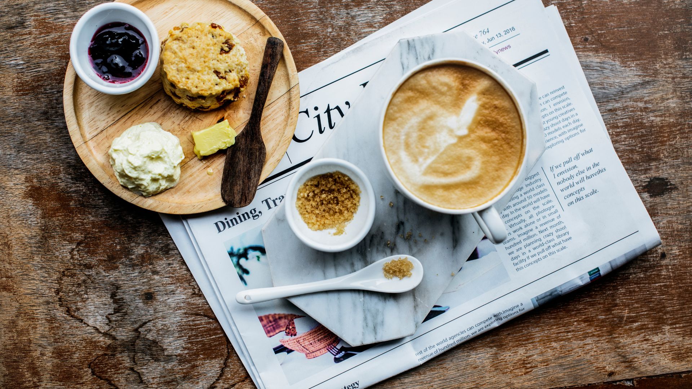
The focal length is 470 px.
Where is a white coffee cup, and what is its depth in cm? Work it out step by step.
Location: (486, 208)
Edges: (430, 61), (491, 241)
Span in the image = √((491 - 430)² + (241 - 61)²) = 190 px
Real span ≈ 12.1 cm
Depth = focal length · real span / span in the image = 470 · 12.1 / 190 = 29.9 cm
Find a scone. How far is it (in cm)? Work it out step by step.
Location: (203, 66)
Edges: (167, 37), (239, 95)
Span in the image = √((239 - 167)² + (95 - 37)²) = 92 px
Real span ≈ 6.5 cm
Depth = focal length · real span / span in the image = 470 · 6.5 / 92 = 33.2 cm
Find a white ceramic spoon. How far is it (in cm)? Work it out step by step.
Location: (342, 282)
Edges: (235, 298), (422, 273)
Span in the image = √((422 - 235)² + (298 - 273)²) = 189 px
Real span ≈ 13.9 cm
Depth = focal length · real span / span in the image = 470 · 13.9 / 189 = 34.6 cm
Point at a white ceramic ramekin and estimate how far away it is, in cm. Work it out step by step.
Location: (327, 235)
Edges: (322, 159), (340, 250)
Span in the image = √((340 - 322)² + (250 - 159)²) = 93 px
Real span ≈ 6.7 cm
Depth = focal length · real span / span in the image = 470 · 6.7 / 93 = 33.9 cm
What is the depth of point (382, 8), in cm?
37.0
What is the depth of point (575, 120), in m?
0.375
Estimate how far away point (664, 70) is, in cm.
38.4
